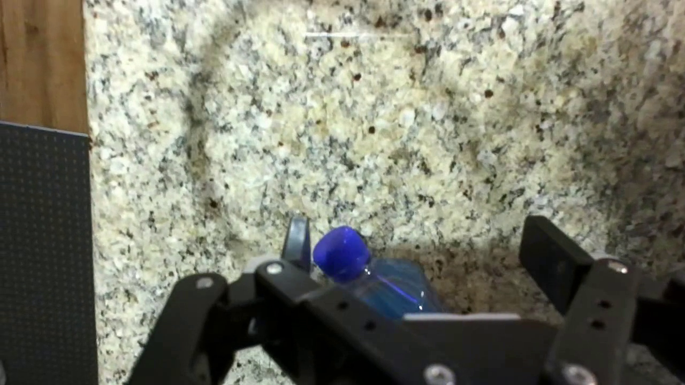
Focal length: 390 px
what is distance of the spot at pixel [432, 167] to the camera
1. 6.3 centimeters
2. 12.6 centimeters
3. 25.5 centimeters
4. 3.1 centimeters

3

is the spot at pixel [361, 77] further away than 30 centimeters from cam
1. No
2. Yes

1

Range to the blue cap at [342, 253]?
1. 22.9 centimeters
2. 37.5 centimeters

1

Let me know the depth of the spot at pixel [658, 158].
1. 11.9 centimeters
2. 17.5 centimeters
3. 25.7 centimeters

3

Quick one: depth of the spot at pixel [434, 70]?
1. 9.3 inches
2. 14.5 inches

1

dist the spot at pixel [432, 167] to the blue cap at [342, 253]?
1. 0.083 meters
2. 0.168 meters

1

